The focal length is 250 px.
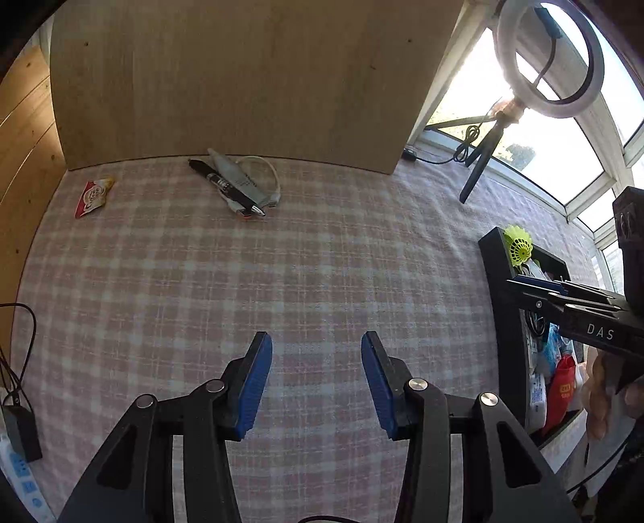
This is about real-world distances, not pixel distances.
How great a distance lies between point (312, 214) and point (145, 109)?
10.18 inches

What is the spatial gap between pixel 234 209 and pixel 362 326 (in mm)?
179

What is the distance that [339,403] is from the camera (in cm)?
19.9

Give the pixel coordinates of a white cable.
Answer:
[268, 173]

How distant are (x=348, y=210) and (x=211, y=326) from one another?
0.20 meters

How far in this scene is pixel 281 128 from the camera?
26.5 cm

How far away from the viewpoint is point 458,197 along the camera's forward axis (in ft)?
1.20

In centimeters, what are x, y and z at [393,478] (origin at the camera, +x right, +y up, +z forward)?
(7.5, -20.4, 17.3)

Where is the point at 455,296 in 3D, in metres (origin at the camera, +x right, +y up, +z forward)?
(0.174, -0.030, 0.277)

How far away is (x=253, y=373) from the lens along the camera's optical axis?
88 millimetres

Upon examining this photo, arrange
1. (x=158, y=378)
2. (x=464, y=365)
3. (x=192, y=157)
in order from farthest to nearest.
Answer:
(x=192, y=157)
(x=464, y=365)
(x=158, y=378)

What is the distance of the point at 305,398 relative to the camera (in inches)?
7.68

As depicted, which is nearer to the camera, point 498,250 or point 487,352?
point 487,352

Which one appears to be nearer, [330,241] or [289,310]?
[289,310]

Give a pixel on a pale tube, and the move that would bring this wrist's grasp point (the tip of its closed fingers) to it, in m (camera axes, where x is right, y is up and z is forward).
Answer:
[238, 177], offset (-0.093, 0.145, 0.131)

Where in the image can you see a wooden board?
(242, 81)

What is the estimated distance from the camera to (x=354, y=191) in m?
0.31

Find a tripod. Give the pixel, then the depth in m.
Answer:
(487, 149), 0.301 m

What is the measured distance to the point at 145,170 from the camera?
0.820ft

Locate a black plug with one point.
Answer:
[18, 439]

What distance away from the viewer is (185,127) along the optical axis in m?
0.24

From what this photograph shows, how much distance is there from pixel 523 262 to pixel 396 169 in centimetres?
25.0
